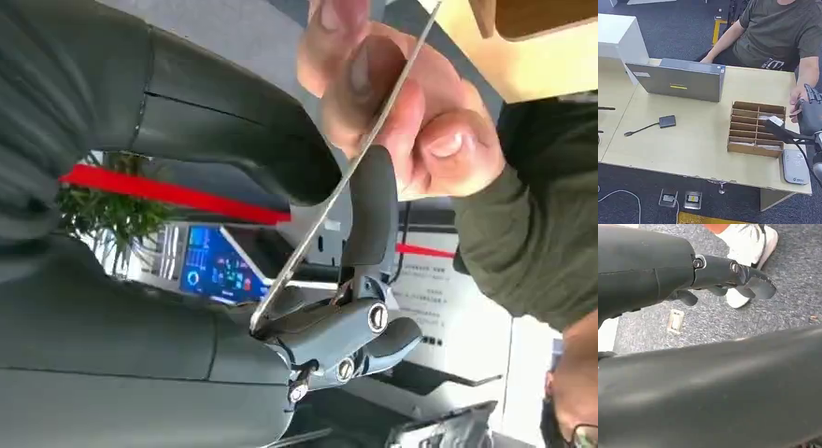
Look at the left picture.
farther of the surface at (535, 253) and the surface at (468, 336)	the surface at (468, 336)
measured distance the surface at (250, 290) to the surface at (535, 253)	5.46 metres
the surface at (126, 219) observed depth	2.56 metres
